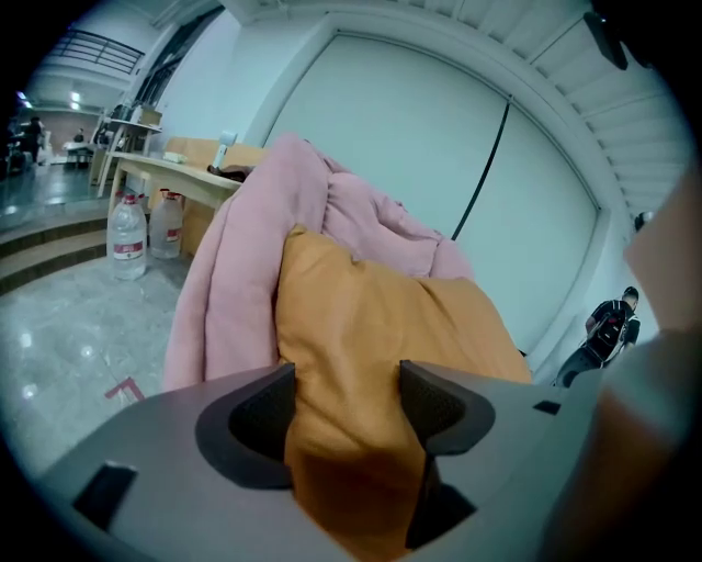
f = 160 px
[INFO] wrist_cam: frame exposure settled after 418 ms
(1) Compute the depth of the pillow at pixel (374, 319) in camera coordinates. A rough figure will do.
Solution: roughly 11 cm
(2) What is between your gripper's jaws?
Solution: A soft orange-brown cushion is between the jaws.
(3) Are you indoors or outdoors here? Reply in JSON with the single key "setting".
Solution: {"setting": "indoors"}
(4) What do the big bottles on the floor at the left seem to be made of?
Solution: They seem to be made of clear plastic.
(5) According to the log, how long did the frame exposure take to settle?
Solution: The frame exposure took 418 ms to settle.
(6) Q: distance between the spot at pixel (295, 210) and the spot at pixel (384, 137)? A rough figure will do.
Solution: roughly 131 cm
